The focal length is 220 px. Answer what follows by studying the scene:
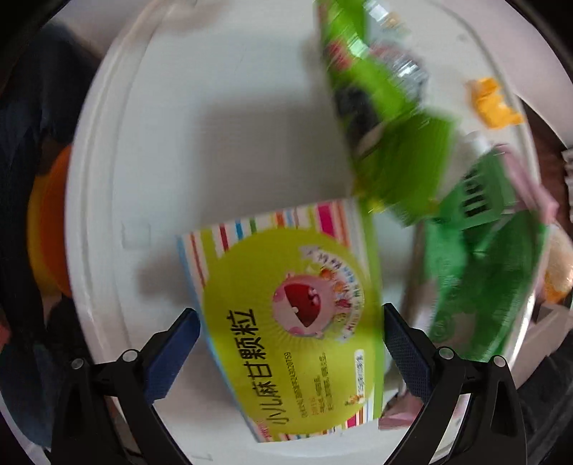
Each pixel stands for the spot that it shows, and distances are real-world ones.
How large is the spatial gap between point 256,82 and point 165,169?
0.255 ft

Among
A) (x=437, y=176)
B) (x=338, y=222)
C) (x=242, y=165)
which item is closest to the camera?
(x=437, y=176)

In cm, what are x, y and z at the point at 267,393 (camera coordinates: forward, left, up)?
(9.3, 1.1, -7.3)

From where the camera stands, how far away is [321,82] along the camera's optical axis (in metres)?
0.108

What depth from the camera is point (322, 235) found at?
0.286ft

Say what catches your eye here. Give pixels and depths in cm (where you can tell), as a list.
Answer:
- orange bin (47, 222)
- dark green bag (484, 258)
- yellow-green medicine box (287, 315): 8.9 cm

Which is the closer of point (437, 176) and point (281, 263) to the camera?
point (437, 176)

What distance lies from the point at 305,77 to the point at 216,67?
61mm

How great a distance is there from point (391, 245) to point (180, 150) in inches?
5.43

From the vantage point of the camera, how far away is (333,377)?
9.4cm

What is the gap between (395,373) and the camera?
12.8cm

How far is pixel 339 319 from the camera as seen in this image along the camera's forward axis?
0.091 m

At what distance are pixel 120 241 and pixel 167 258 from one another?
41 millimetres

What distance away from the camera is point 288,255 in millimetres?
87

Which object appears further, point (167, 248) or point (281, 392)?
point (167, 248)

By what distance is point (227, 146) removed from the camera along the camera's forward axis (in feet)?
0.367

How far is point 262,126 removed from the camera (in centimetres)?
11.1

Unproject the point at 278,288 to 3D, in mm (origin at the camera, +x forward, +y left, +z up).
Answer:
(88, 4, -17)
